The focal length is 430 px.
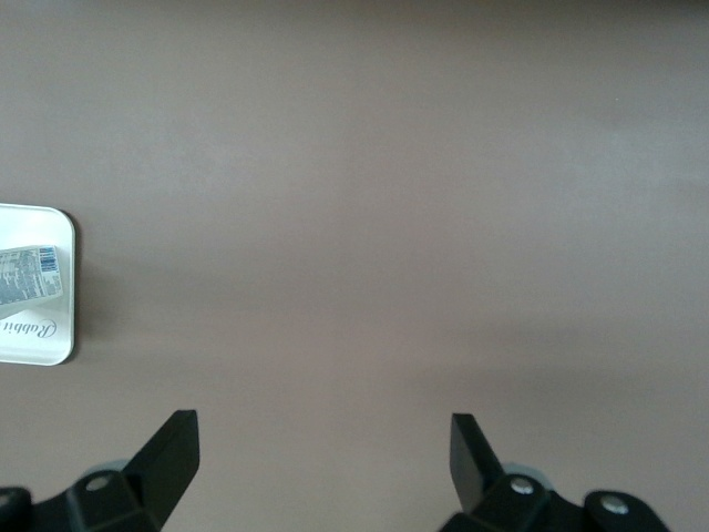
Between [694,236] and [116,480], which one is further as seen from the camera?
[694,236]

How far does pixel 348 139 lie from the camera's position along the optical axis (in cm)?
56.6

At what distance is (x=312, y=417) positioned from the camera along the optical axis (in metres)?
0.61

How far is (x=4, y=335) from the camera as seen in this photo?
594mm

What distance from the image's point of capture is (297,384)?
603mm

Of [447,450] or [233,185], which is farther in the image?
[447,450]

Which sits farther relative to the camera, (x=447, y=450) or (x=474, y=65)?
(x=447, y=450)

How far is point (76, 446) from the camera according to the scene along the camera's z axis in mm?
616

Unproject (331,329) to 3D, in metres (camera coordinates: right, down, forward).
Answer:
(-0.035, 0.086, 0.594)

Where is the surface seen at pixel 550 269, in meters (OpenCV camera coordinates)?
(0.263, 0.003, 0.583)

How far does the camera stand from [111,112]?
565 millimetres

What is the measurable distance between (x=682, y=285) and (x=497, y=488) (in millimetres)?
633

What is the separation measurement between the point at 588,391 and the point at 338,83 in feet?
1.79

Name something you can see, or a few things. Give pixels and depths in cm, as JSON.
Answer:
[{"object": "milk", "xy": [28, 275], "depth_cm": 53.5}]

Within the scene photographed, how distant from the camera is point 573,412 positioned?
60.4cm

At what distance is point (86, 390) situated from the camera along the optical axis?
607mm

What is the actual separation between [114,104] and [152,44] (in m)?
0.09

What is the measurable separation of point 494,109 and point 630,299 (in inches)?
12.66
